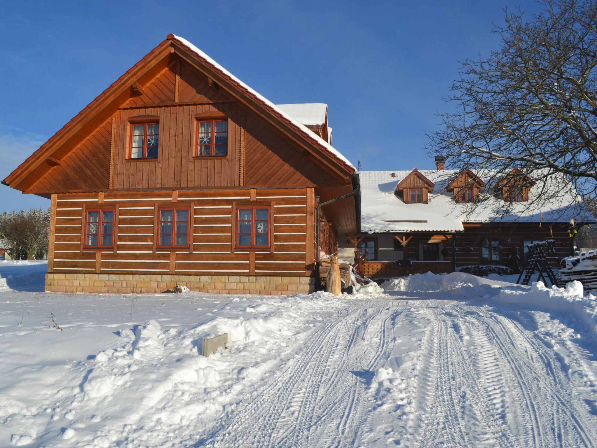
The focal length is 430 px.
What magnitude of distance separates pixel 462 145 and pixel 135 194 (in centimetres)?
1050

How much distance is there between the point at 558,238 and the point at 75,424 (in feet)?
95.5

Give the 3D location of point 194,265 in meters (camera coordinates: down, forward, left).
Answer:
(1.31, 13.57, 3.28)

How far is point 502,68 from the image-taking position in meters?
12.1

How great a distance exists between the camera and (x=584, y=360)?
5.16 m

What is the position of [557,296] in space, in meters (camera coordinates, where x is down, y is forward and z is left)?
(1.35, 7.93, -4.80)

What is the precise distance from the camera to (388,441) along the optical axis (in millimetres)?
3512

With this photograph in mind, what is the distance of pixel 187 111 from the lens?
13789mm

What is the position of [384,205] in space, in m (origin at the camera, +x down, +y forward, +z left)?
(-1.24, 28.80, -5.77)

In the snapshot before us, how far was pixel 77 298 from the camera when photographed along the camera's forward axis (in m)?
11.5

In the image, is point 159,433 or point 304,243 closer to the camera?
point 159,433

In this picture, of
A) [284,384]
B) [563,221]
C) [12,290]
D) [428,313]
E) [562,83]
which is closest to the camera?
[284,384]

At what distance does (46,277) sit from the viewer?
47.6ft

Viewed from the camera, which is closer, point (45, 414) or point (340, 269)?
point (45, 414)

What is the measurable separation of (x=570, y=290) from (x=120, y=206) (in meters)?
12.8

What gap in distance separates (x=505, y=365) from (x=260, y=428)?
3.18 m

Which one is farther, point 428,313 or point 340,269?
point 340,269

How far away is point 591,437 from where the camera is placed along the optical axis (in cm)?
349

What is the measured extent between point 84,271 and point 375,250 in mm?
18195

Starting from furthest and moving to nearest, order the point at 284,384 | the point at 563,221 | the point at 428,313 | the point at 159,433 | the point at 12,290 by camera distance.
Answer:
the point at 563,221 → the point at 12,290 → the point at 428,313 → the point at 284,384 → the point at 159,433

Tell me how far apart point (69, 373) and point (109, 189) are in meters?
10.8

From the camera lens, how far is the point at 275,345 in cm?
623

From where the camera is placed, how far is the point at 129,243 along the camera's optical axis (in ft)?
46.1
